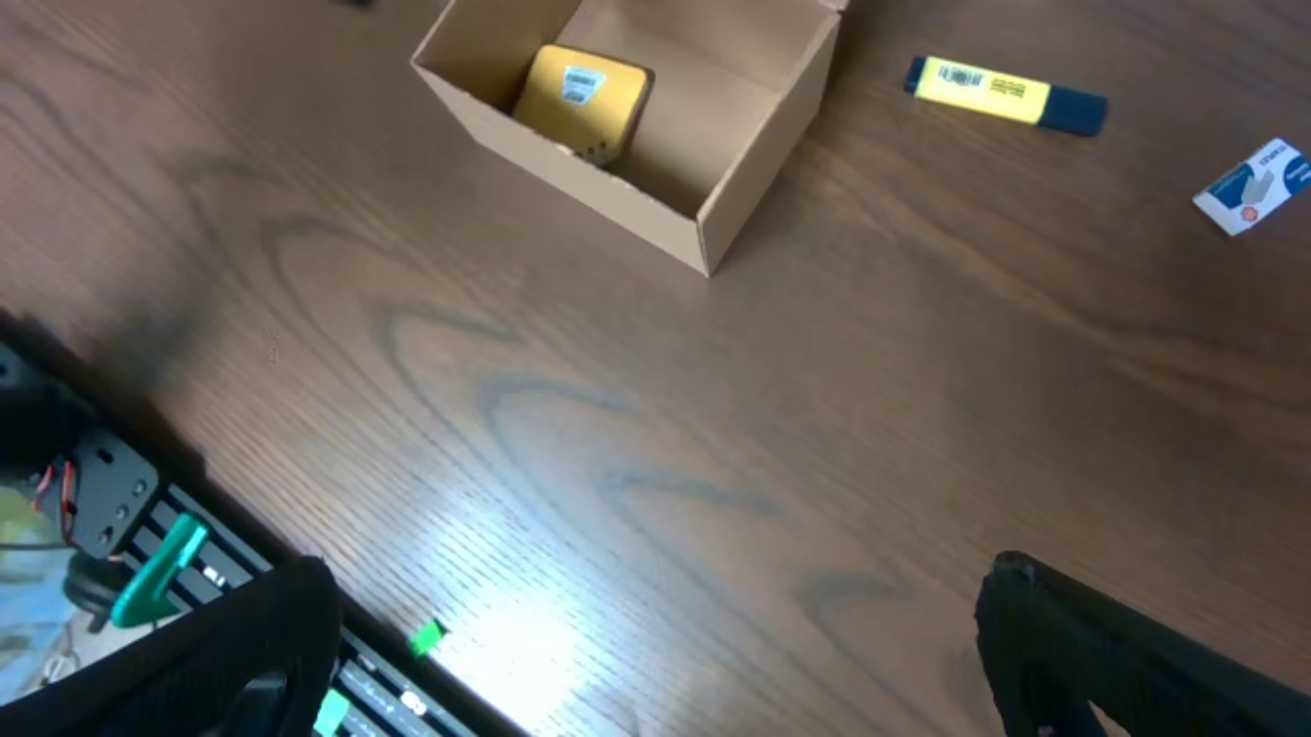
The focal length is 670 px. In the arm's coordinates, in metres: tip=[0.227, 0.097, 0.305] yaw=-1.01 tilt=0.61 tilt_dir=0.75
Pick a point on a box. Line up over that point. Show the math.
Box: at (734, 54)
Spot straight below the gripper: (717, 512)
Gap right in the image ~ 0.014 m
Gap up in the image ~ 0.288 m
Image right, in the arm's axes = (cos(yaw), sin(yaw)) = (cos(-1.01), sin(-1.01)) = (0.532, -0.847)
Image up, in the arm's axes = (-sin(yaw), cos(yaw)) = (0.847, 0.532)
Move = gap right * image right + gap up * image up = 0.014 * (0.532, -0.847) + 0.288 * (0.847, 0.532) = (0.251, 0.141) m
Target = tip + move = (0.227, 0.097) + (0.251, 0.141) = (0.478, 0.238) m
Length of the move = sqrt(0.251**2 + 0.141**2) = 0.288 m
Lined up already (within 0.02 m)? 0.288 >= 0.02, so no
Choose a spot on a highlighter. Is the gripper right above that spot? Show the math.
Highlighter: at (963, 84)
Spot straight below the gripper: (717, 512)
Gap right in the image ~ 0.155 m
Gap up in the image ~ 0.263 m
Image right, in the arm's axes = (cos(yaw), sin(yaw)) = (cos(-1.01), sin(-1.01)) = (0.532, -0.847)
Image up, in the arm's axes = (-sin(yaw), cos(yaw)) = (0.847, 0.532)
Move = gap right * image right + gap up * image up = 0.155 * (0.532, -0.847) + 0.263 * (0.847, 0.532) = (0.305, 0.009) m
Target = tip + move = (0.227, 0.097) + (0.305, 0.009) = (0.532, 0.106) m
Length of the move = sqrt(0.305**2 + 0.009**2) = 0.305 m
Lined up (within 0.02 m)? 0.305 >= 0.02, so no
